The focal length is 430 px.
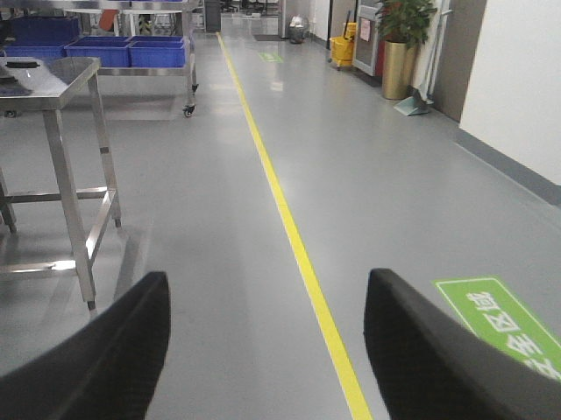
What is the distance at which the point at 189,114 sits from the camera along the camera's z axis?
354.3cm

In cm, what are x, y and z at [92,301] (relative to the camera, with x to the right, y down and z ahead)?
(-62.5, 38.6, 152.6)

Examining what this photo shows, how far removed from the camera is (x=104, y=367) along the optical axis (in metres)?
0.083

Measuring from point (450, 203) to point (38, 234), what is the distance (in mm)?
2046

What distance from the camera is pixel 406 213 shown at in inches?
87.28

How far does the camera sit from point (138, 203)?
7.330 ft

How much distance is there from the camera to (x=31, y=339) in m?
1.407

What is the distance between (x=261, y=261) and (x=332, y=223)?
1.536 ft

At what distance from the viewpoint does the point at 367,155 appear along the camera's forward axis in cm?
292.1

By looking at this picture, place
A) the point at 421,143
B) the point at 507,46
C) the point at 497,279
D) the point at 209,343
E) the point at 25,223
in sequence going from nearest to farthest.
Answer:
the point at 209,343, the point at 497,279, the point at 25,223, the point at 507,46, the point at 421,143

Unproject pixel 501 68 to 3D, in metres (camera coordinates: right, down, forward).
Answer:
(1.409, -0.753, 2.668)

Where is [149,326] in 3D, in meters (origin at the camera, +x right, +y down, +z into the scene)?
(-0.031, 0.034, 0.109)

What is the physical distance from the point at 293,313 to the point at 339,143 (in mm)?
1808

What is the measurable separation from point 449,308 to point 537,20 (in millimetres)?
1773

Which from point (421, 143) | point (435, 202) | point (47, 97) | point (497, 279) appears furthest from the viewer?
point (421, 143)

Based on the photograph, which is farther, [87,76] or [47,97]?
[87,76]

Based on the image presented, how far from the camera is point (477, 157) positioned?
9.654 ft

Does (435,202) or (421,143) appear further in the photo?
(421,143)

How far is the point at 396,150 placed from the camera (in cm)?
302.4

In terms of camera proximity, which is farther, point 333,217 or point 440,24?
point 440,24

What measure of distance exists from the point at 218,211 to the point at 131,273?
0.587m

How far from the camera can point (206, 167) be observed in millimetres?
2662

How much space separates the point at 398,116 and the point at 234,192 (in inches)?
78.11
